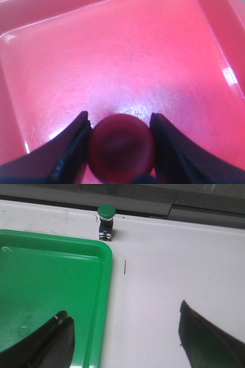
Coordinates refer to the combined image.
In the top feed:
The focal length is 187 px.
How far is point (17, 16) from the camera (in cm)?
18.6
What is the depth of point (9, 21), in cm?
18.7
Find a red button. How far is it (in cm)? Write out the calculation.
Location: (121, 148)
Edge pixels: (87, 148), (154, 148)
Size in pixels = 154 - 87 = 67 px
True size ≈ 3.7 cm
Depth = focal length · true size / size in pixels = 187 · 3.7 / 67 = 10.3 cm
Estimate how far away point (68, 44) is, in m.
0.196
